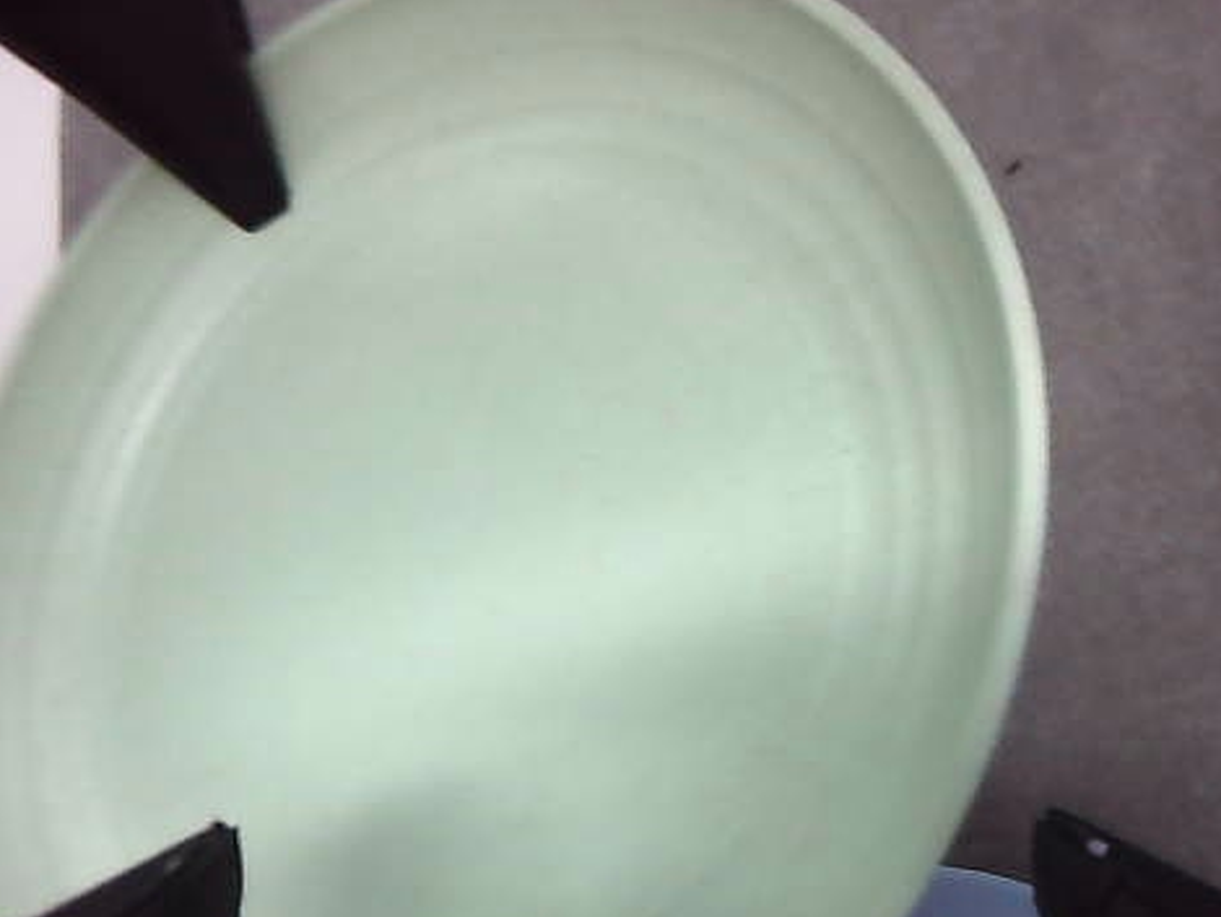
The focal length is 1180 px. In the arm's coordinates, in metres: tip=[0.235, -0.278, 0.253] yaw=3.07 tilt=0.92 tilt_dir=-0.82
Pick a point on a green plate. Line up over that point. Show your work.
Green plate: at (489, 588)
Going straight down, the gripper lands at: (777, 857)
Gap right in the picture ~ -0.052 m
Gap up in the picture ~ 0.043 m
Picture right, in the arm's axes = (cos(yaw), sin(yaw)) = (cos(3.07), sin(3.07)) = (-0.997, 0.072)
Picture up, in the arm's axes = (-sin(yaw), cos(yaw)) = (-0.072, -0.997)
Move = gap right * picture right + gap up * picture up = -0.052 * (-0.997, 0.072) + 0.043 * (-0.072, -0.997) = (0.049, -0.047) m
Target = tip + move = (0.235, -0.278) + (0.049, -0.047) = (0.284, -0.325) m
Distance to move = sqrt(0.049**2 + (-0.047)**2) = 0.068 m
Lined up to begin with (within 0.02 m)? 0.068 >= 0.02, so no
